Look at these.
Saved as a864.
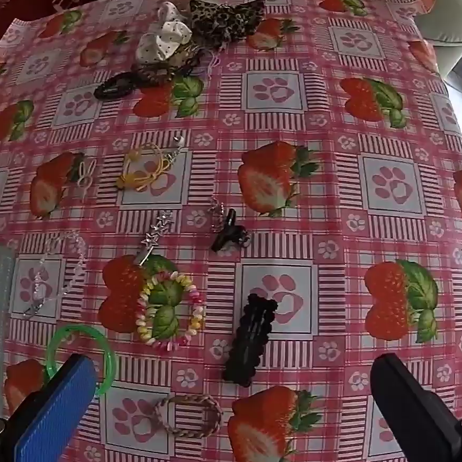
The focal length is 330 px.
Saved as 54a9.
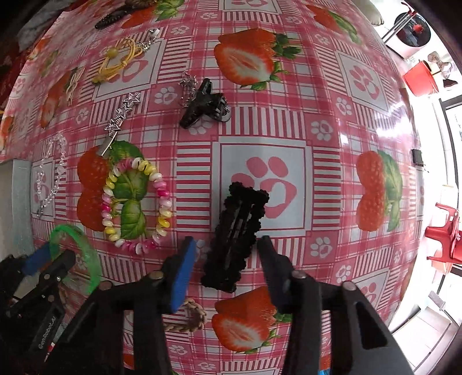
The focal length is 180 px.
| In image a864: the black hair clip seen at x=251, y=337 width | 2.8 cm |
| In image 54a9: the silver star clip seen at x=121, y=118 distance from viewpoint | 11.6 cm |
